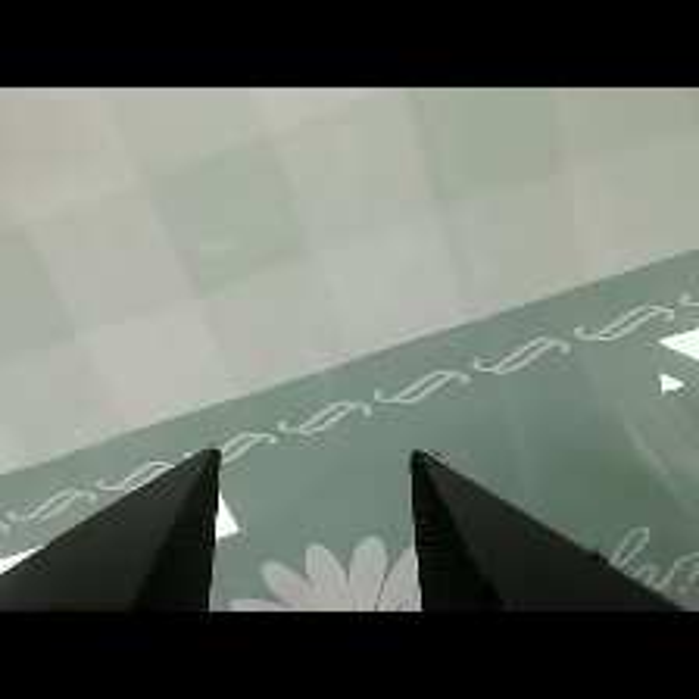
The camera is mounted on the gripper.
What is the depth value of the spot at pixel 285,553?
287 mm

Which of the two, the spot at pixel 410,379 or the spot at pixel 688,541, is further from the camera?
the spot at pixel 688,541

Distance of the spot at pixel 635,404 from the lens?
263 mm

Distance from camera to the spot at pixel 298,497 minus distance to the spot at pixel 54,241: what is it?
48 mm

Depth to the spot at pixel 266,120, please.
213 mm

